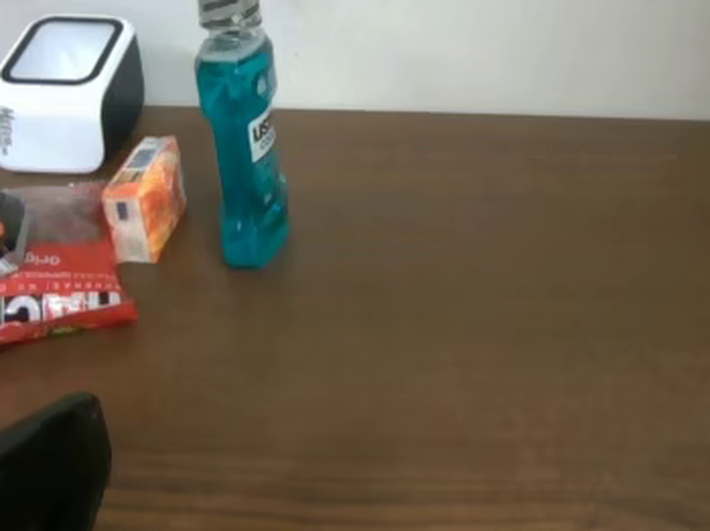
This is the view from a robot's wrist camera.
To center on the red plastic snack pouch at 61,294, the arm must translate left.
The approach depth from the fingertips to the red plastic snack pouch at 61,294 is about 21.1 cm.
